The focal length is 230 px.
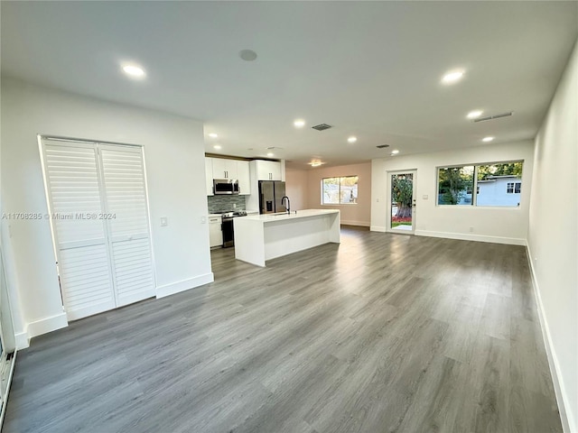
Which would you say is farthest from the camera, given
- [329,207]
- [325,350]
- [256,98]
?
[329,207]

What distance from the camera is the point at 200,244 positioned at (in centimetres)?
368

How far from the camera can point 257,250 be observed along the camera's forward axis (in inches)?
182

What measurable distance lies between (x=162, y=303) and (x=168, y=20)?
307 cm

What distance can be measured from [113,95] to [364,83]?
2795mm

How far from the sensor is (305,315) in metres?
2.70

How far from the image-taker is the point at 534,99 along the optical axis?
3.01 meters

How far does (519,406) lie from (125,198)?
418 cm

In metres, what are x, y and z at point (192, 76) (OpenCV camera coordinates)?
(-0.94, -1.37, 2.26)

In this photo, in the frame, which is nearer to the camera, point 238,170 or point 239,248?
point 239,248

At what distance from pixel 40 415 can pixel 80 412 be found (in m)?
0.27

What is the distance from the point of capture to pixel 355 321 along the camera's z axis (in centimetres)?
255

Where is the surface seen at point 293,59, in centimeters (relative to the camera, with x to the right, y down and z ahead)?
(4, -137, 201)

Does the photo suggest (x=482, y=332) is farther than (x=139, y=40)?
Yes

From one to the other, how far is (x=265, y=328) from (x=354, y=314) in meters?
1.05

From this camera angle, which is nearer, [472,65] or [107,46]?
[107,46]

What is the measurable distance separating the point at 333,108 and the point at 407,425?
3.31m

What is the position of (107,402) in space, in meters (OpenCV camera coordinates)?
(-1.28, 1.32, 1.63)

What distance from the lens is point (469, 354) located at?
201cm

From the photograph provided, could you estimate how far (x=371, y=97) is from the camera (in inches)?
113

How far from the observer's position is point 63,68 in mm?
2061

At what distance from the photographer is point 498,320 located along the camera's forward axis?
2508mm

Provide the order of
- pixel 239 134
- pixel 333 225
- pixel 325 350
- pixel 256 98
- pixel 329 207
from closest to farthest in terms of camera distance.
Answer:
pixel 325 350 → pixel 256 98 → pixel 239 134 → pixel 333 225 → pixel 329 207
